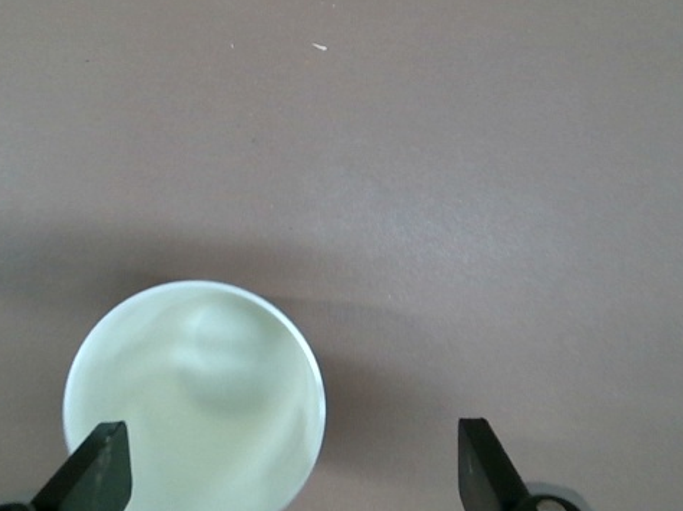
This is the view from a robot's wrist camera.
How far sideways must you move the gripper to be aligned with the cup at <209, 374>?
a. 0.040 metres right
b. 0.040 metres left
b.
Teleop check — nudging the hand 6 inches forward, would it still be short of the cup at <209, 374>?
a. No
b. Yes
a.
